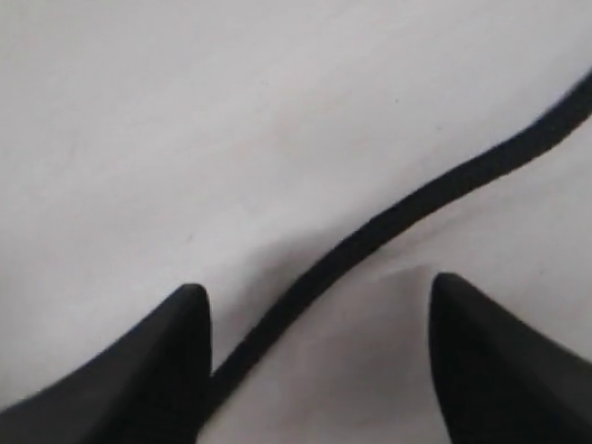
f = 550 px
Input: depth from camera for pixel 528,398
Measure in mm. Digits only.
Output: 72
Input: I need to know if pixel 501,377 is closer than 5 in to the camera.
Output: yes
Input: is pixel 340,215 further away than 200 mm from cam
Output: no
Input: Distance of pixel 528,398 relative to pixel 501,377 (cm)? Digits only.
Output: 1.0
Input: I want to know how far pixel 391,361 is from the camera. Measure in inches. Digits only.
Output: 5.9
